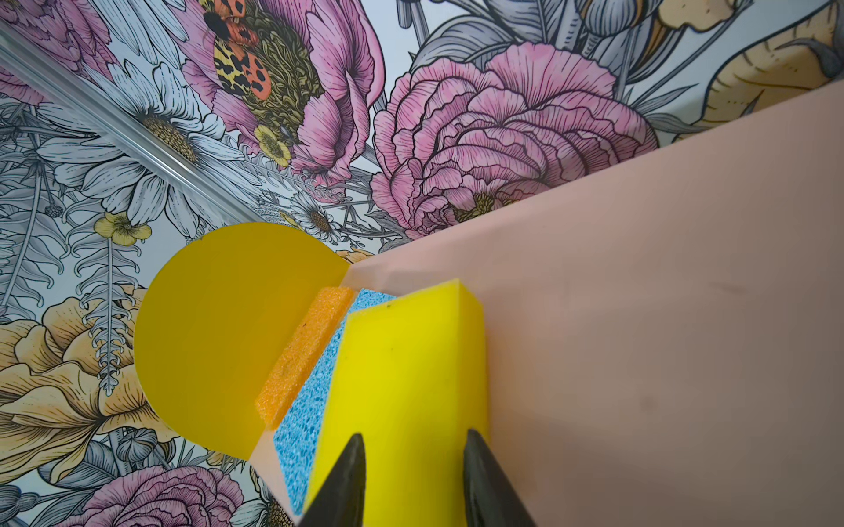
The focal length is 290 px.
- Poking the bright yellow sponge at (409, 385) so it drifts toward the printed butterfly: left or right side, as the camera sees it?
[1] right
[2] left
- [1]
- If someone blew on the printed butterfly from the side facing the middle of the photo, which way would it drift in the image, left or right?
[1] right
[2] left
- [2]
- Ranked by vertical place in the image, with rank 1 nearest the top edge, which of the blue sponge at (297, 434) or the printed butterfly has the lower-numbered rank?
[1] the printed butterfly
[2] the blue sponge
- [1]
